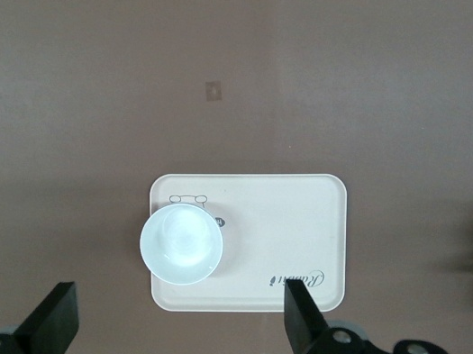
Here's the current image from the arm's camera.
To fit around the white bowl at [179, 245], the fingers should spread 11.9 centimeters.
Seen from the camera, the beige tray at [310, 204] lies at a depth of 54.9 centimeters.
distance from the white bowl at [179, 245] to the beige tray at [310, 204] is roughly 21.4 centimeters
